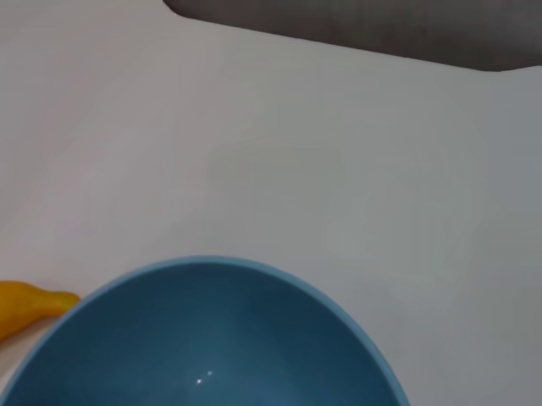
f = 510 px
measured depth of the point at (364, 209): 14.1 inches
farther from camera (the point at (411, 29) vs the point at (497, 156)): the point at (411, 29)
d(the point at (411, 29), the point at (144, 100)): 9.8 inches
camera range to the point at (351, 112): 16.6 inches
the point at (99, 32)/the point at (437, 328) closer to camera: the point at (437, 328)
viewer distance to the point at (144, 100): 18.2 inches
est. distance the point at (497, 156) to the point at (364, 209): 4.2 inches
